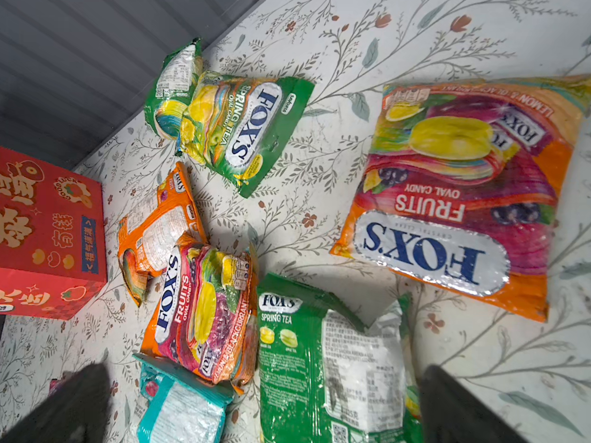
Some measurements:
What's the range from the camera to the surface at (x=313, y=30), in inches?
The depth is 14.7 in.
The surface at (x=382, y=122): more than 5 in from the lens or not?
Yes
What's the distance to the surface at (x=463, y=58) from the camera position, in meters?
It's about 0.268 m away.
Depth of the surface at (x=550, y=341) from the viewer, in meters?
Approximately 0.200 m.
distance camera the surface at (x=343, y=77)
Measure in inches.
13.0 in from the camera.
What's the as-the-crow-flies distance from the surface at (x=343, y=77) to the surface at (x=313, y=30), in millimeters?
Close to 90 mm.
